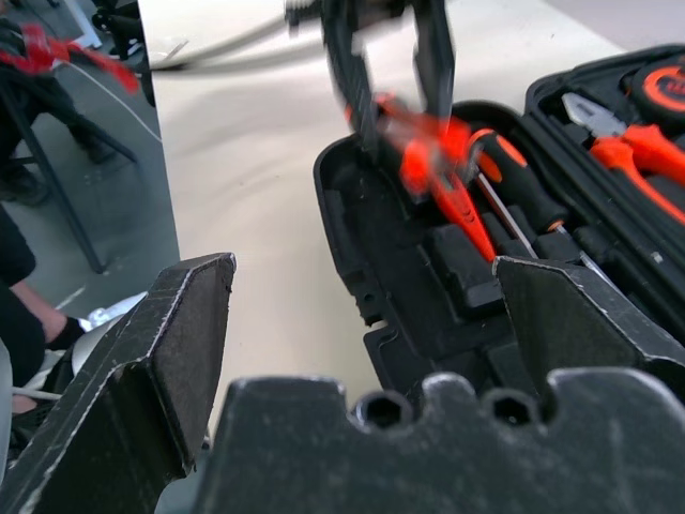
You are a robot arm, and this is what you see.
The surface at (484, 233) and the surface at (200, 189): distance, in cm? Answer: Around 20.5 cm, point to point.
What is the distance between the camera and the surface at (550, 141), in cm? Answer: 25.5 cm or so.
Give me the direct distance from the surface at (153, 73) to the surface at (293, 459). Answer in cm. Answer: Best guess: 47.5 cm.
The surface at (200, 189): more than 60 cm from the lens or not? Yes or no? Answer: no
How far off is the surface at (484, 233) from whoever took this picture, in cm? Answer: Estimated at 22.9 cm.
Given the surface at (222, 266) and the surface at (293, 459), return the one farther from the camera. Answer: That would be the surface at (222, 266).
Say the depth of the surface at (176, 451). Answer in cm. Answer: The surface at (176, 451) sits about 6.5 cm away.
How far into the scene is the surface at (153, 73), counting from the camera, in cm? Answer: Depth: 43.0 cm.
